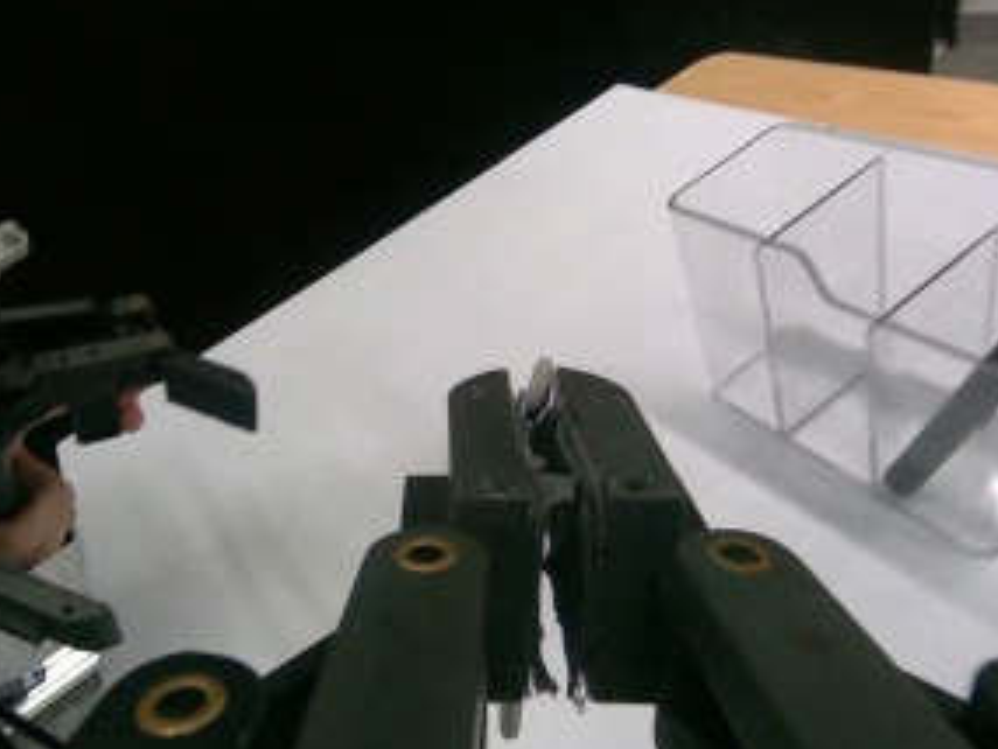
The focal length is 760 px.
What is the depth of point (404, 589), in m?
0.07
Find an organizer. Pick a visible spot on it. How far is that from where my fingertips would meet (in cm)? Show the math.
Where the fingertips would meet: pixel (520, 459), depth ≈ 11.2 cm
Organizer: pixel (873, 250), depth ≈ 27.9 cm
Ahead = object depth − fingertip depth = 27.9 − 11.2 = 16.7 cm
Right of the fingertips ≈ 14.4 cm
Down from the fingertips ≈ -6.5 cm
Total distance = √(ahead² + right² + down²) = √(16.7² + 14.4² + (-6.5)²) = 23.0 cm
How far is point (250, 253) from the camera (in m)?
1.24
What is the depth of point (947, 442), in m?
0.22
